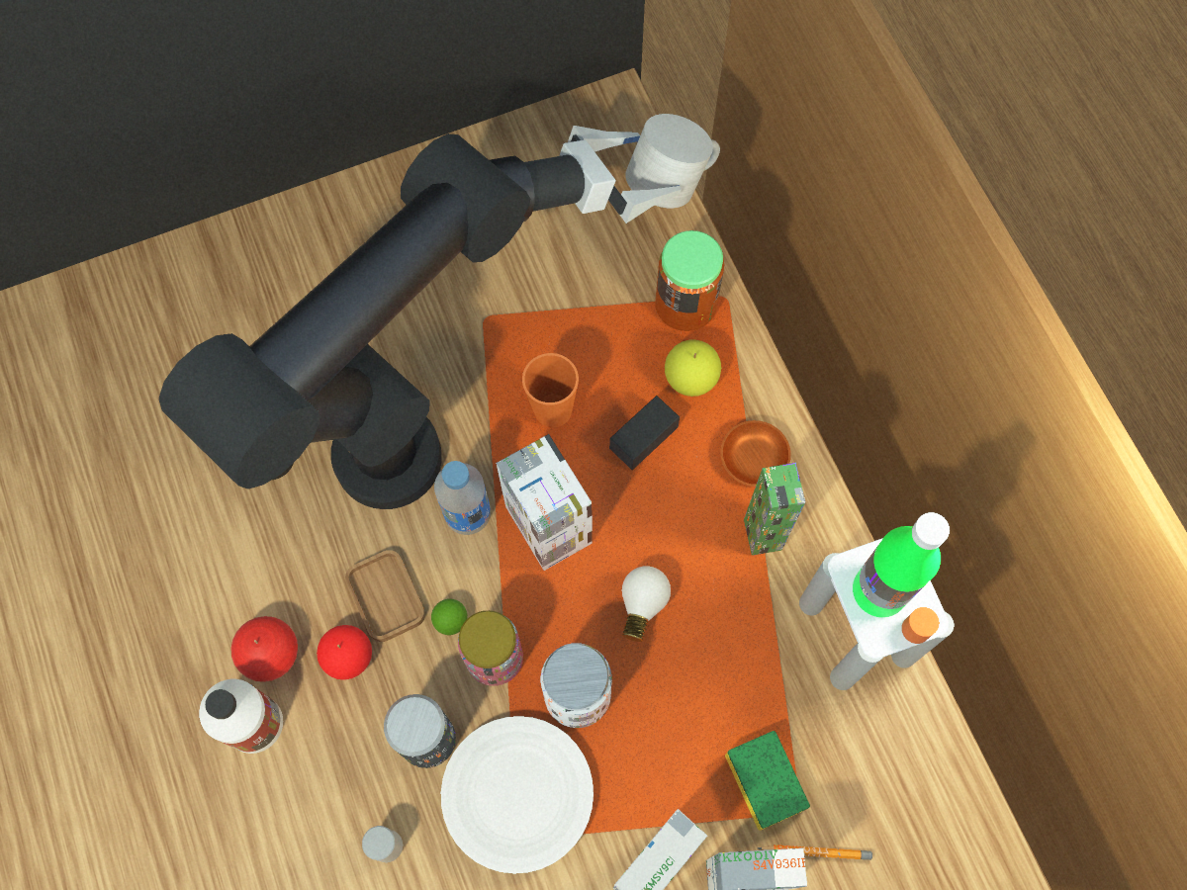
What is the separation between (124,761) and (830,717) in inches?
32.28

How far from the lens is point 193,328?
1.699m

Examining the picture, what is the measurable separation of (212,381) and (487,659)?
43.8 centimetres

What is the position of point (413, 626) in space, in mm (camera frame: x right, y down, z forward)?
(-214, 216, 1556)

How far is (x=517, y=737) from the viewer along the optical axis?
1505 millimetres

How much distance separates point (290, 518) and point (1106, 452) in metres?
0.940

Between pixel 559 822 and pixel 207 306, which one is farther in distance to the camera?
pixel 207 306

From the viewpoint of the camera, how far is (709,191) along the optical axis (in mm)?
2259

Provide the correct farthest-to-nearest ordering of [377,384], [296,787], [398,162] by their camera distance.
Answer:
[398,162], [296,787], [377,384]

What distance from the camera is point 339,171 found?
177.9cm

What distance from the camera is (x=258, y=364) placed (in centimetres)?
123.5

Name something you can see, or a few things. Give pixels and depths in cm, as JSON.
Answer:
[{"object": "box", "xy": [663, 855], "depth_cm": 130.6}]

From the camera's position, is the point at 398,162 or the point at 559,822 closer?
the point at 559,822

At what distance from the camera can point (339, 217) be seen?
5.758 feet

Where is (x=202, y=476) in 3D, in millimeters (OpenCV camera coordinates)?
(-488, 39, 1629)

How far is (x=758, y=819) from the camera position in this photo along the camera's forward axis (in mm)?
1449

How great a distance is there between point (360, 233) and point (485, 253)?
0.301m

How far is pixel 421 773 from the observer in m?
1.504
